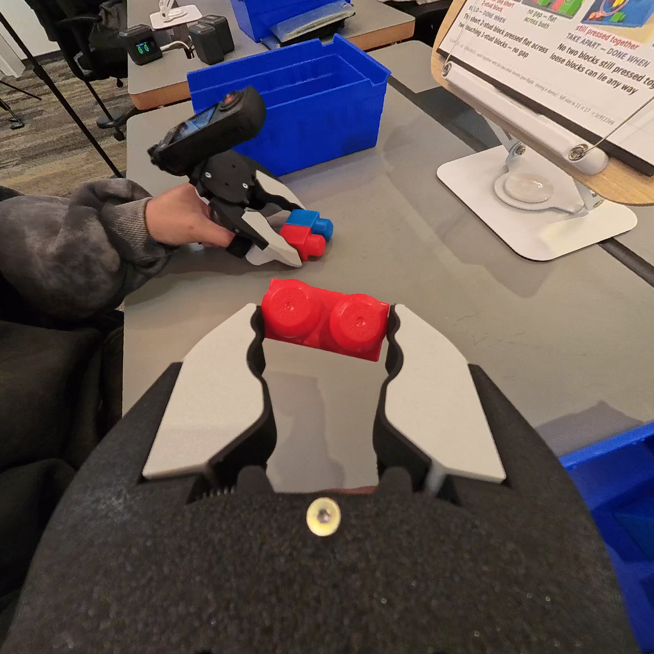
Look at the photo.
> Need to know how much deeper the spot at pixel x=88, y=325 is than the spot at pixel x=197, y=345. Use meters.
0.304 meters
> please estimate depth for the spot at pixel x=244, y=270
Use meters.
0.369 meters
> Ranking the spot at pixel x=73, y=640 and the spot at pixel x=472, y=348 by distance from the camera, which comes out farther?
the spot at pixel x=472, y=348
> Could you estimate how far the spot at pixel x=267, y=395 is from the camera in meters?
0.079 meters
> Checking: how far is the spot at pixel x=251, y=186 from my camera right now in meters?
0.321 meters
